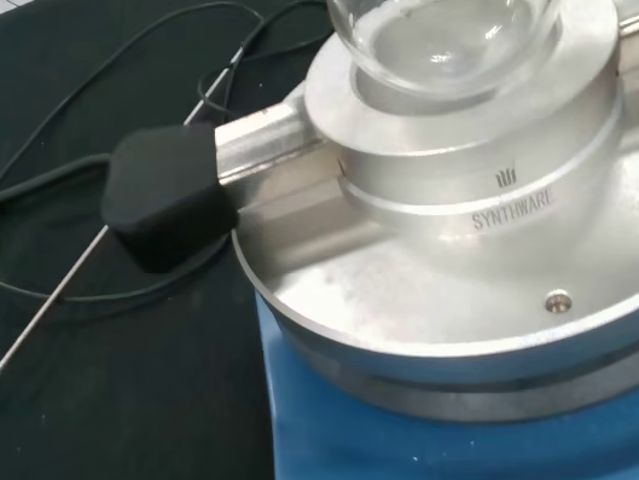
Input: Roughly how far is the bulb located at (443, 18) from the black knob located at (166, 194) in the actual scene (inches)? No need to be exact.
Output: It comes to 3 in.
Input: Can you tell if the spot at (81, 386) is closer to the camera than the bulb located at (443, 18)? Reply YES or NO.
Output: NO
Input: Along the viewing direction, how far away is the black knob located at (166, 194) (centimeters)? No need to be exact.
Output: 19 cm from the camera.
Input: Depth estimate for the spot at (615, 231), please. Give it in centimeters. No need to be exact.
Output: 16 cm.
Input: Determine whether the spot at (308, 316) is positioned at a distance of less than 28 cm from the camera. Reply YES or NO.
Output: YES
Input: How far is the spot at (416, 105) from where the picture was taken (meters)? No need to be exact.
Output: That's 0.17 m.
